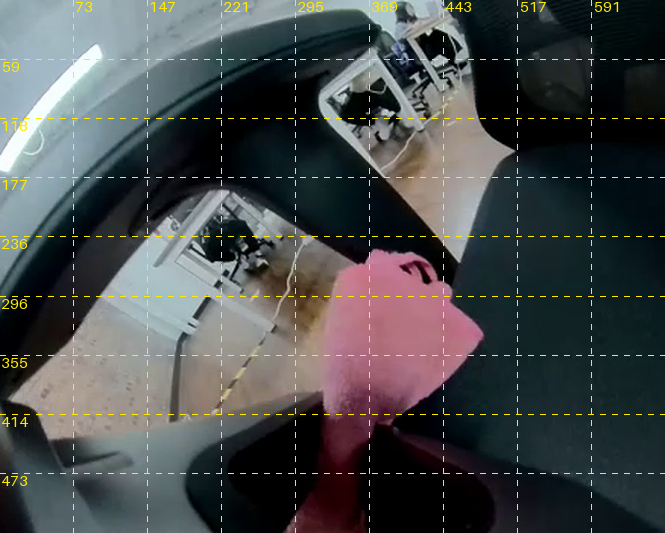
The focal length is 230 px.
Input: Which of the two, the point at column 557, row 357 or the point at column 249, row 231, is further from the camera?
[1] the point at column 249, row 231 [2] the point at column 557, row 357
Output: [1] the point at column 249, row 231
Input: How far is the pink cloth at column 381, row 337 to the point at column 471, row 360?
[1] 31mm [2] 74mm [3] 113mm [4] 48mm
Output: [4] 48mm
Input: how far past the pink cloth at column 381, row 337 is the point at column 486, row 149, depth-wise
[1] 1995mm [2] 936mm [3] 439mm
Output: [2] 936mm
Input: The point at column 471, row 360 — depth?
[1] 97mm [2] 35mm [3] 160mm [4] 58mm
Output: [1] 97mm
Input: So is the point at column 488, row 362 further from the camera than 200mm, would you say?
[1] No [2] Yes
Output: [1] No
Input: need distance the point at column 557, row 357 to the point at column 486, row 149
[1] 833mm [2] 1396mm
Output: [2] 1396mm
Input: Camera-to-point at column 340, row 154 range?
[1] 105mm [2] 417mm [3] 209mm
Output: [1] 105mm
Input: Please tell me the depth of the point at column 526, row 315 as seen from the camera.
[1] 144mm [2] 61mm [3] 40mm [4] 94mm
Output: [4] 94mm
